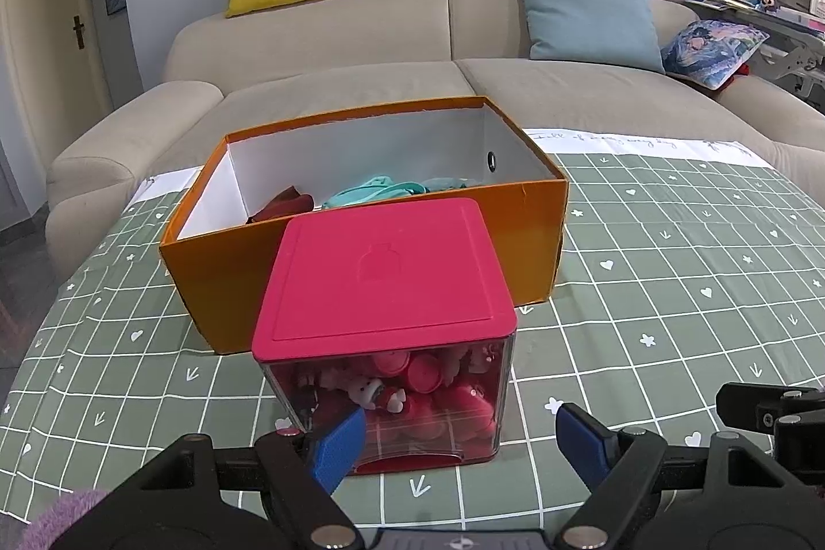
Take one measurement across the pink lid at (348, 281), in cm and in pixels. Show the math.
Real size ≈ 11.5 cm
Edge pixels: (265, 290), (500, 266)
Apparent size = √((500 - 265)² + (290 - 266)²) = 236 px
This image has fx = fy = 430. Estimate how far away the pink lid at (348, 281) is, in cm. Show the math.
Distance = focal length × real size / apparent size = 430 × 11.5 / 236 = 21.0 cm
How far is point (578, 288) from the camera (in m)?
0.366
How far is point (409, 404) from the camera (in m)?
0.210
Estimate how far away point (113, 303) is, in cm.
35.6
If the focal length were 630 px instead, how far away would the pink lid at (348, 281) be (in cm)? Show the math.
Distance = focal length × real size / apparent size = 630 × 11.5 / 236 = 30.7 cm
